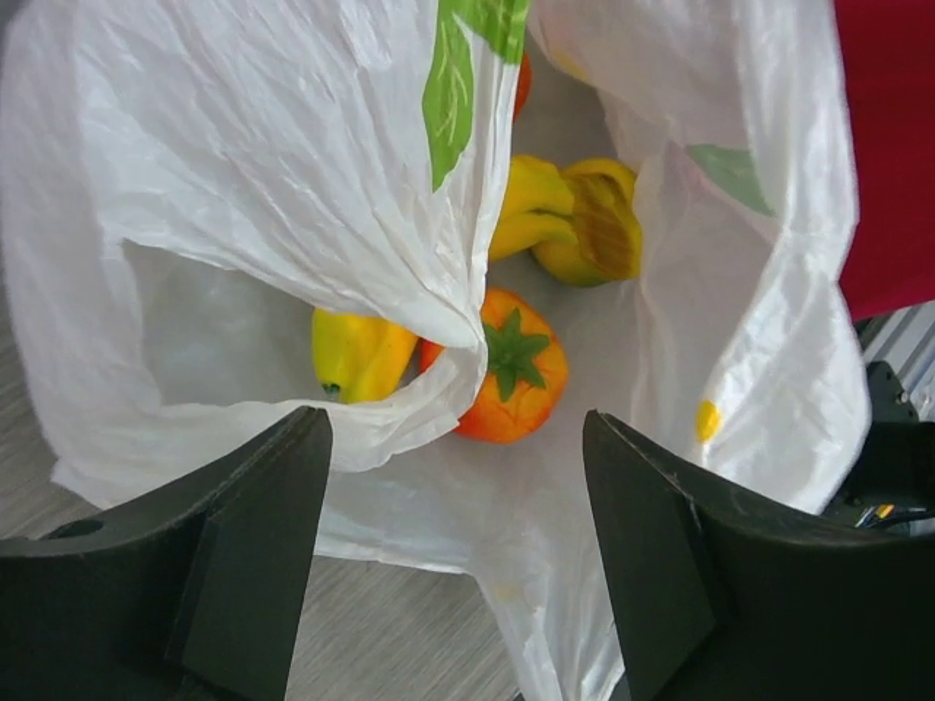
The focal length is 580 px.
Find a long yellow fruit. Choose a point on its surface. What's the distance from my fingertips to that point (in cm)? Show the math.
Where the fingertips would meet: at (456, 424), depth ≈ 14.9 cm
Long yellow fruit: at (361, 354), depth ≈ 23.4 cm
Ahead = object depth - fingertip depth = 23.4 - 14.9 = 8.5 cm
Right of the fingertips ≈ -4.0 cm
Down from the fingertips ≈ -1.8 cm
Distance = √(ahead² + right² + down²) = √(8.5² + (-4.0)² + (-1.8)²) = 9.6 cm
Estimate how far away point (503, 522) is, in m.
0.33
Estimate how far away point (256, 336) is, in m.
0.29
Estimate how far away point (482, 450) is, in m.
0.33
